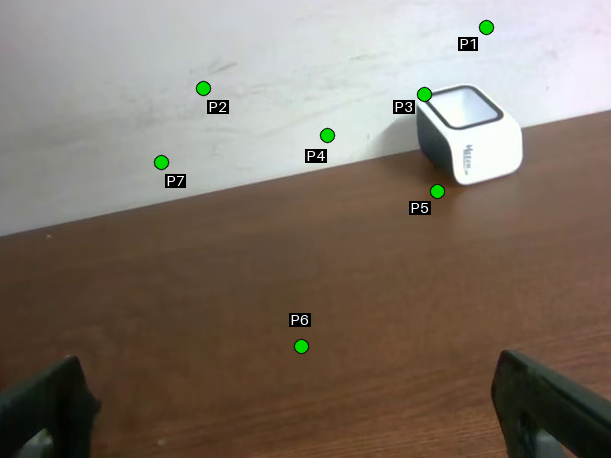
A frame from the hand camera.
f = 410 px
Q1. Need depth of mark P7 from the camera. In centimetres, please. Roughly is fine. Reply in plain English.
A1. Roughly 61 cm from the viewpoint.

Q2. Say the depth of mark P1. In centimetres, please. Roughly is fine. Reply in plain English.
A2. Estimated at 55 cm.

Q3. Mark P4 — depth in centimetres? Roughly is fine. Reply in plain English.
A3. Around 61 cm.

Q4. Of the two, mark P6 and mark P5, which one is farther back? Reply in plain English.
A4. My answer is mark P5.

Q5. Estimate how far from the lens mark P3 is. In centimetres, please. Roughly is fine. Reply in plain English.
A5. The camera is 55 cm from mark P3.

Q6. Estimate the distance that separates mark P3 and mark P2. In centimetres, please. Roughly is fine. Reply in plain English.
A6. Approximately 30 cm.

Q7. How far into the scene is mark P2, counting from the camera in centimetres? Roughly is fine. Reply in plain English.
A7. Its depth is about 56 cm.

